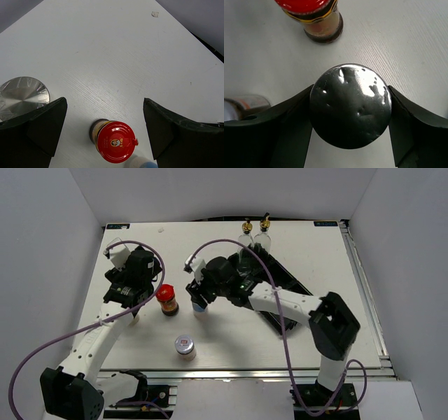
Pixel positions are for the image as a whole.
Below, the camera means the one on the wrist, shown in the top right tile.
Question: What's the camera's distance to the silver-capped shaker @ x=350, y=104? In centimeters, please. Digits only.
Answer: 10.6

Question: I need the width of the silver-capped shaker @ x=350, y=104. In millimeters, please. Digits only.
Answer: 54

